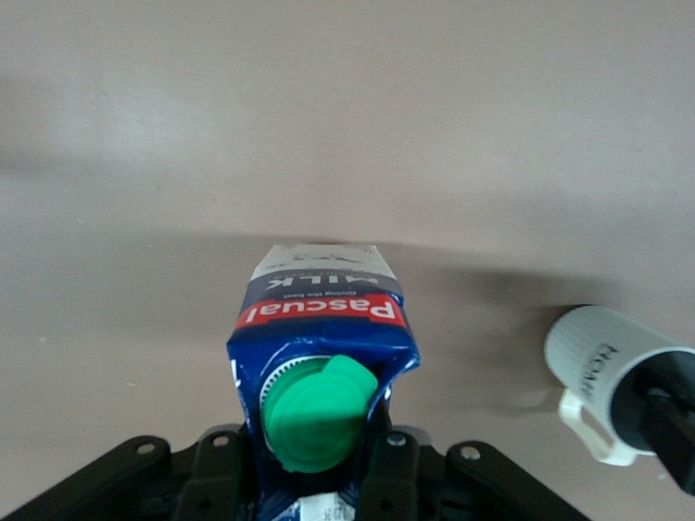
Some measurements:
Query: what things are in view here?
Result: a blue milk carton with a green cap, a white mug with a dark object at its opening, and a black gripper on a plain pale surface.
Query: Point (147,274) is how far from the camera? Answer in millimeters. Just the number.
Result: 358
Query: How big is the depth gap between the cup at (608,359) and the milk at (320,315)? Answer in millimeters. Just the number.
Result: 164
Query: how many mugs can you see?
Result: just one
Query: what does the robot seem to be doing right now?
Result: gripping a milk carton
